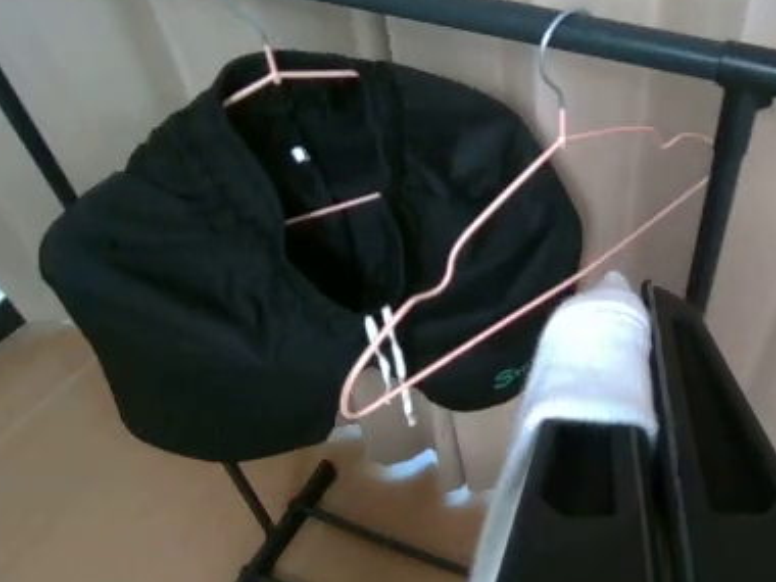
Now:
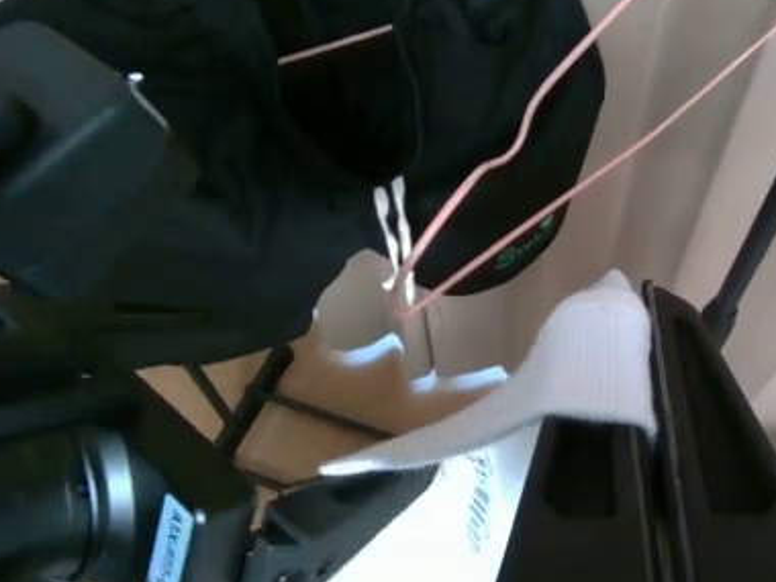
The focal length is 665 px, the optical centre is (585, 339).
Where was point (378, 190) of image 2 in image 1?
[368, 318]
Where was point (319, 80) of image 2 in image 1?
[326, 233]
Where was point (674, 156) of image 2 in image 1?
[657, 284]
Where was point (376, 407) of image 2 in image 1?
[412, 522]
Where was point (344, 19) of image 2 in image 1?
[345, 187]
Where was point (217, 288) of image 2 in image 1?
[241, 401]
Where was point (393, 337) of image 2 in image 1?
[429, 453]
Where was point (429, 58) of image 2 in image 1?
[415, 213]
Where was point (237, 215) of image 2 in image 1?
[255, 340]
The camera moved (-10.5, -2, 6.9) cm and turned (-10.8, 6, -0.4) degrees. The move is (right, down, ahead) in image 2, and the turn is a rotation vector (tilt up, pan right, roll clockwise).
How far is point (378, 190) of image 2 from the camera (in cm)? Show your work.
Match in image 1: (368, 318)
Lens distortion: small
With the camera's turn undone = (368, 318) rotated by (10.8, -6, 0.4) degrees = (282, 185)
Parallax in x = 282 − 378 = -96 px
Pixels from centre = 282 − 585 = -303 px
Depth = (focal length × move right − pixels from centre × move ahead) / parallax = (665 × (-10.5) − (-303) × 6.9) / (-96) = (-6982.5 − (-2090.7)) / (-96) = -4891.8 / (-96) = 51.0 cm
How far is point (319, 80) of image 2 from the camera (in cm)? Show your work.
Match in image 1: (326, 233)
Lens distortion: small
With the camera's turn undone = (326, 233) rotated by (10.8, -6, 0.4) degrees = (227, 87)
Parallax in x = 227 − 319 = -92 px
Pixels from centre = 227 − 585 = -358 px
Depth = (focal length × move right − pixels from centre × move ahead) / parallax = (665 × (-10.5) − (-358) × 6.9) / (-92) = (-6982.5 − (-2470.2)) / (-92) = -4512.3 / (-92) = 49.0 cm
